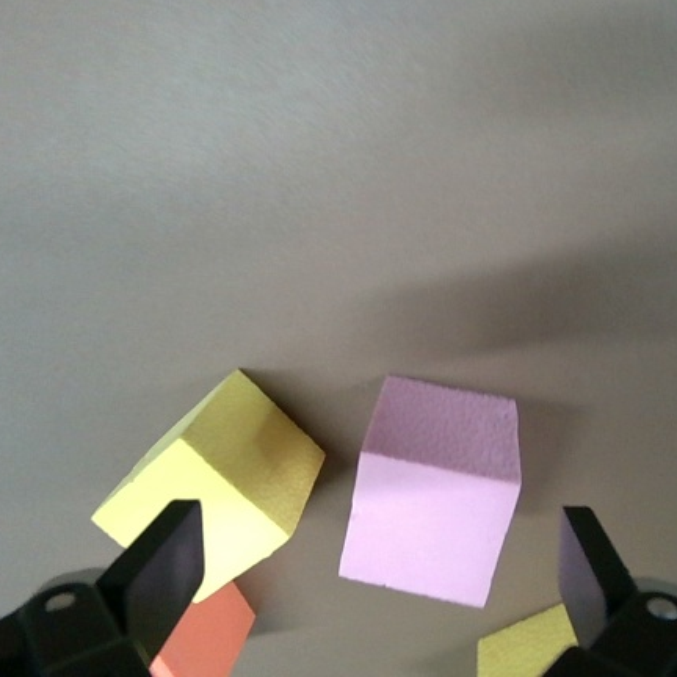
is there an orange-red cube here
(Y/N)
Y.
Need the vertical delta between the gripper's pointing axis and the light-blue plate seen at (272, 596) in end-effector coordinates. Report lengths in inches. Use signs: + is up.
Not in view.
